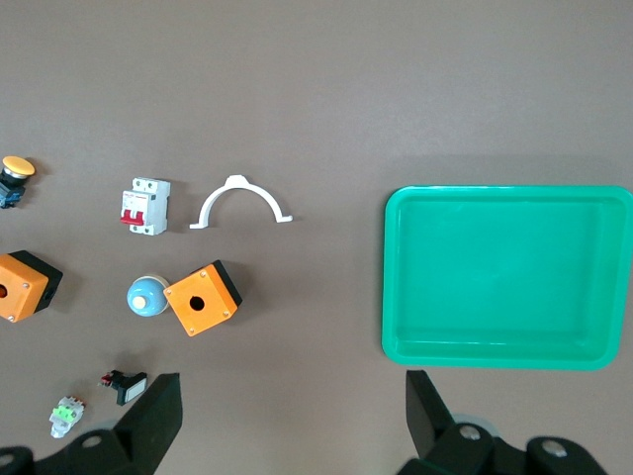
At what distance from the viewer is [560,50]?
0.50 m

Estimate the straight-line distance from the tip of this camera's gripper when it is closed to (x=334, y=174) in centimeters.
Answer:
42.2

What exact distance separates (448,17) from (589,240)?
0.37m

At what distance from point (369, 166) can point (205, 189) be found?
0.25m

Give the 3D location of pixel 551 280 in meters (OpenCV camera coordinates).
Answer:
(0.340, 0.061, 0.556)

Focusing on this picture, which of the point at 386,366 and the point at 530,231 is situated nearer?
the point at 530,231

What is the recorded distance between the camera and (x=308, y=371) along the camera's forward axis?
2.020 ft

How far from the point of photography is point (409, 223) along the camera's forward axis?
559 mm

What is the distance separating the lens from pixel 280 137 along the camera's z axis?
21.74 inches

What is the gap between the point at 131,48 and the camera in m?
0.55

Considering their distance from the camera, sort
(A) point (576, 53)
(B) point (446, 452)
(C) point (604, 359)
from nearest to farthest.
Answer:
(B) point (446, 452), (A) point (576, 53), (C) point (604, 359)

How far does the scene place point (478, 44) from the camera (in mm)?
507

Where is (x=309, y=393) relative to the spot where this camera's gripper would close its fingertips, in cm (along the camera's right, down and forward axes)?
(-0.5, 19.2, 45.9)

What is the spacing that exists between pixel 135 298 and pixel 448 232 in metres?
0.47

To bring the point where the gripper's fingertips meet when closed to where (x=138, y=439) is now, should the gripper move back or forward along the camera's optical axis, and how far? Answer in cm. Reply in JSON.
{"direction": "back", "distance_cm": 4.9}

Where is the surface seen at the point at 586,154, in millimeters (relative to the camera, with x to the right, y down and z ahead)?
(368, -116, 522)

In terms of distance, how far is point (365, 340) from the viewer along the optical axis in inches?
23.54

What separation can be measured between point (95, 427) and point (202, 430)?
0.20 metres

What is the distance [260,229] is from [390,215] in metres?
0.19

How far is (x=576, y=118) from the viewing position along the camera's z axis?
51.4 cm

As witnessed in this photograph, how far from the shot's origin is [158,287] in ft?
1.90

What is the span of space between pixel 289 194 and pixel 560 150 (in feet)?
1.26

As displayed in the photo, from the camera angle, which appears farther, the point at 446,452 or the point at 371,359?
the point at 371,359

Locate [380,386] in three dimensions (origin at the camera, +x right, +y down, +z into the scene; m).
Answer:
(0.098, 0.235, 0.610)

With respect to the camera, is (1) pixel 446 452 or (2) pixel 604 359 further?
(2) pixel 604 359

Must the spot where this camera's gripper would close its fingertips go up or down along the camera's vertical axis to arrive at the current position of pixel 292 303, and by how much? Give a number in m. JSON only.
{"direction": "down", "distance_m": 0.040}

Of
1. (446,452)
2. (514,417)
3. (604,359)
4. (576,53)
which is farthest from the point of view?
(514,417)
